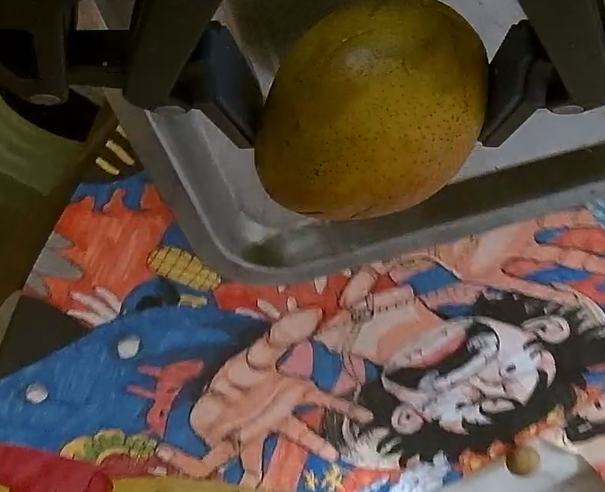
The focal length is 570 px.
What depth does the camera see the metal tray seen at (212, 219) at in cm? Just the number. 22.0
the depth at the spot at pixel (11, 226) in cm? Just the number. 54.9
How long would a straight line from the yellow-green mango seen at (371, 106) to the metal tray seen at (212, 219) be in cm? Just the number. 12.3
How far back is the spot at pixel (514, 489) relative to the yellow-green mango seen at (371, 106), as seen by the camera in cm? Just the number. 37.4
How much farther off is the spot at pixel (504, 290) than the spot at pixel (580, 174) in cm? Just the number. 6.4
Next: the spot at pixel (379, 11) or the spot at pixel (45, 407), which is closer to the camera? spot at pixel (379, 11)
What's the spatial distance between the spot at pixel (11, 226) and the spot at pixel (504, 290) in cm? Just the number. 48.7
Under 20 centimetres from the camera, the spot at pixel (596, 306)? no
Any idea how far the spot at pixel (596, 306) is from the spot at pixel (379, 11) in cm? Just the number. 26.4
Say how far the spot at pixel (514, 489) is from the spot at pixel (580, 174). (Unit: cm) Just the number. 37.3
